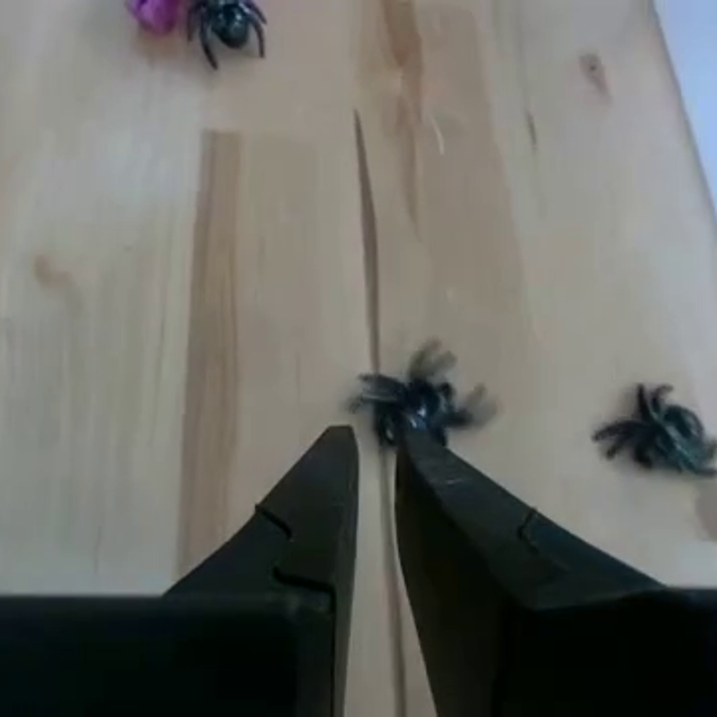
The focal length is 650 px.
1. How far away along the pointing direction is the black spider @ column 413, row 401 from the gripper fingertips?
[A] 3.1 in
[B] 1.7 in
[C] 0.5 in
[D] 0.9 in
B
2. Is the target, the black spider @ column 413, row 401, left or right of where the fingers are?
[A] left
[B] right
B
